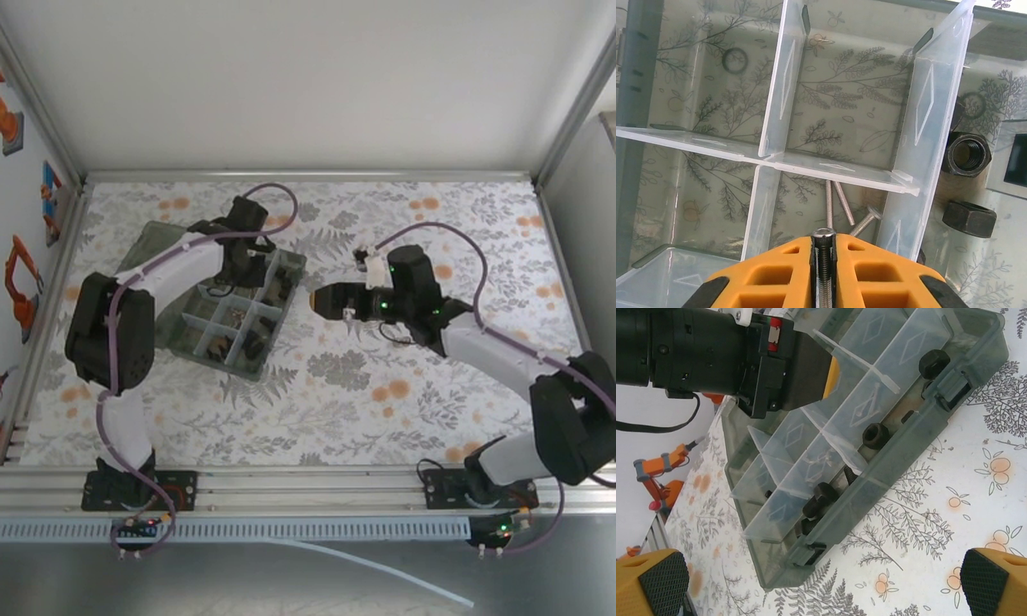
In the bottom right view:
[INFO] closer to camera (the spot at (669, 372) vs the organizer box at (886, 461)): spot at (669, 372)
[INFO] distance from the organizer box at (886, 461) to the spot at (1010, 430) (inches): 4
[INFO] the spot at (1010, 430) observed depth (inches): 8
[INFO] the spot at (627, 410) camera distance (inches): 23
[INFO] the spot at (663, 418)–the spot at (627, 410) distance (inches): 3
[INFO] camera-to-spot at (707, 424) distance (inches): 27
